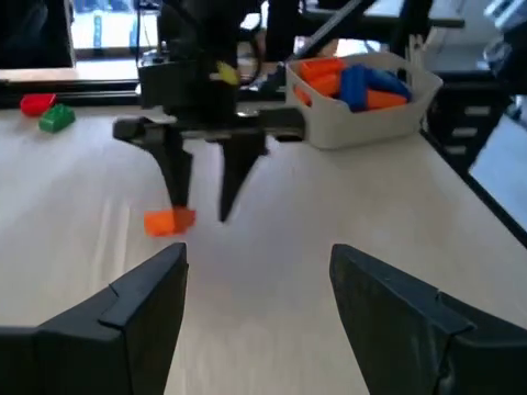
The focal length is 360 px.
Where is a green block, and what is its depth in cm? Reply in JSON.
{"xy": [58, 116], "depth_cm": 54.9}
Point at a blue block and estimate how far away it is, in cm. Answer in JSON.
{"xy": [354, 86], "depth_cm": 48.4}
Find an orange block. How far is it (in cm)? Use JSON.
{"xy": [381, 99], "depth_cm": 49.8}
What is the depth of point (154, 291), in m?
0.07
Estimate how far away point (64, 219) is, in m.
0.41
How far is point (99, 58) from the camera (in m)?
2.99
